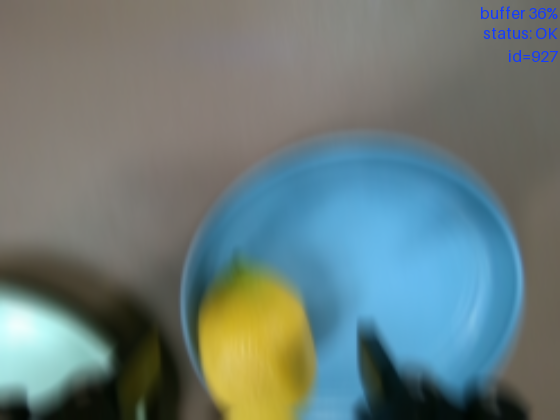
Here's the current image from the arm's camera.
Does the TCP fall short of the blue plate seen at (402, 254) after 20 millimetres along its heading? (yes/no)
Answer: yes
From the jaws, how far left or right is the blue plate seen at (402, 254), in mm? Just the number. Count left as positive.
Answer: -83
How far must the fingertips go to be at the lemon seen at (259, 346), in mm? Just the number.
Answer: 7
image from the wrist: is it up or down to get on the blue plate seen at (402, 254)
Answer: up
